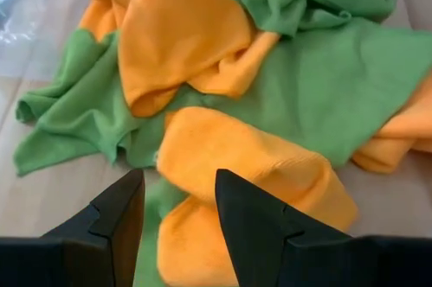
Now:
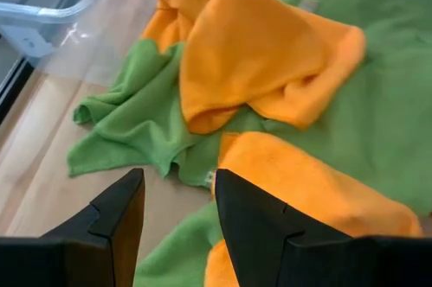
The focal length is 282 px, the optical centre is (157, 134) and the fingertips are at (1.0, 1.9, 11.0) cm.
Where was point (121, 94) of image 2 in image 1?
[61, 86]
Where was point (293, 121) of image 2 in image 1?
[228, 93]
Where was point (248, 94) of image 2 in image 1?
[186, 73]
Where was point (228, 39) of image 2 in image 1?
[161, 22]
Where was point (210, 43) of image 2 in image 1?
[144, 27]
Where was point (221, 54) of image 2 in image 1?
[155, 38]
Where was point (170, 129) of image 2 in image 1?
[113, 115]
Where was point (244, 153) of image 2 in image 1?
[182, 127]
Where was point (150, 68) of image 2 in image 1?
[87, 58]
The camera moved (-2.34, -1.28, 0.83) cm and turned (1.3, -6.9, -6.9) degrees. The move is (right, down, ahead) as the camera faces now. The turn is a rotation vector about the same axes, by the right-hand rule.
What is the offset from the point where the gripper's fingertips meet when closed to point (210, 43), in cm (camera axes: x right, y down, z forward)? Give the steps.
Match in image 1: (144, 27)
Lens distortion: small
Without the rotation = (144, 27) rotated by (-1.3, 6.9, 6.9) degrees = (190, 35)
Parallax in x = 190 - 210 = -20 px
Pixels from centre = 190 - 157 = 33 px
Depth = (focal length * move right - pixels from centre * move ahead) / parallax = (282 * (-2.34) - 33 * 0.83) / (-20) = (-659.88 - 27.39) / (-20) = -687.27 / (-20) = 34.4 cm
Right of the camera = (x - centre x) * depth / focal length = (210 - 157) * 34.4 / 282 = 6.5 cm
Down from the camera = (y - centre y) * depth / focal length = (43 - 134) * 34.4 / 282 = -11.1 cm
From the fingertips = (right, down, depth) - fingertips = (6.5, -11.1, 34.4) - (1.0, 1.9, 11.0) = (5.5, -13.0, 23.4) cm
Is that point where the fingertips would close? no
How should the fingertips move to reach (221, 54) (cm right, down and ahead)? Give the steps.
Match in image 1: (155, 38)
Lens distortion: small
Without the rotation = (155, 38) rotated by (-1.3, 6.9, 6.9) degrees = (200, 47)
Parallax in x = 200 - 221 = -21 px
Pixels from centre = 200 - 157 = 43 px
Depth = (focal length * move right - pixels from centre * move ahead) / parallax = (282 * (-2.34) - 43 * 0.83) / (-21) = (-659.88 - 35.69) / (-21) = -695.57 / (-21) = 33.1 cm
Right of the camera = (x - centre x) * depth / focal length = (221 - 157) * 33.1 / 282 = 7.5 cm
Down from the camera = (y - centre y) * depth / focal length = (54 - 134) * 33.1 / 282 = -9.4 cm
From the fingertips = (right, down, depth) - fingertips = (7.5, -9.4, 33.1) - (1.0, 1.9, 11.0) = (6.5, -11.3, 22.1) cm
Is that point where the fingertips would close? no
